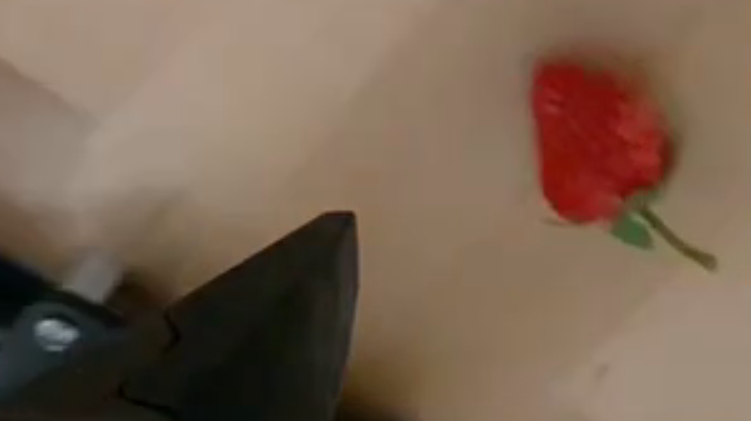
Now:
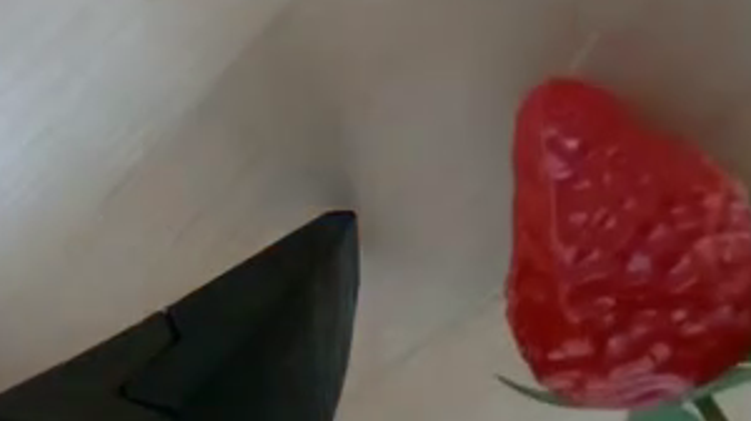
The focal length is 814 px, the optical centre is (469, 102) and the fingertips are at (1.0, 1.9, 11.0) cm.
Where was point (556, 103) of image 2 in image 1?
[548, 79]
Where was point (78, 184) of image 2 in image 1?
[294, 151]
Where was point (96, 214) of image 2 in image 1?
[304, 167]
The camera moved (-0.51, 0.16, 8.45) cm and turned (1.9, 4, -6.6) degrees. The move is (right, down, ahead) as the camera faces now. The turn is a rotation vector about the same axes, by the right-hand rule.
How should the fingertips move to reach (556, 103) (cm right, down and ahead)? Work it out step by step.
Same point in image 1: (548, 79)
Lens distortion: small
Without the rotation = (548, 79) rotated by (-1.9, -4, 6.6) degrees = (492, 112)
Disparity in x = 492 - 556 = -64 px
Pixels from centre = 492 - 469 = 23 px
Depth = (focal length × move right - pixels from centre × move ahead) / disparity = (814 × (-0.51) - 23 × 8.45) / (-64) = (-415.14 - 194.35) / (-64) = -609.49 / (-64) = 9.5 cm
Right of the camera = (x - centre x) × depth / focal length = (556 - 469) × 9.5 / 814 = 1.0 cm
Down from the camera = (y - centre y) × depth / focal length = (103 - 102) × 9.5 / 814 = 0.0 cm
From the fingertips = (right, down, depth) - fingertips = (1.0, 0.0, 9.5) - (1.0, 1.9, 11.0) = (0.0, -1.9, -1.5) cm
If I closed now, would that point be between the fingertips? no
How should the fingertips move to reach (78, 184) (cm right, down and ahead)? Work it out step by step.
Same point in image 1: (294, 151)
Lens distortion: small
Without the rotation = (294, 151) rotated by (-1.9, -4, 6.6) degrees = (227, 155)
Disparity in x = 227 - 78 = 149 px
Pixels from centre = 227 - 469 = -242 px
Depth = (focal length × move right - pixels from centre × move ahead) / disparity = (814 × (-0.51) - (-242) × 8.45) / 149 = (-415.14 - (-2044.9)) / 149 = 1629.76 / 149 = 10.9 cm
Right of the camera = (x - centre x) × depth / focal length = (78 - 469) × 10.9 / 814 = -5.2 cm
Down from the camera = (y - centre y) × depth / focal length = (184 - 102) × 10.9 / 814 = 1.1 cm
From the fingertips = (right, down, depth) - fingertips = (-5.2, 1.1, 10.9) - (1.0, 1.9, 11.0) = (-6.2, -0.8, -0.1) cm
If I closed now, would that point be between the fingertips? no
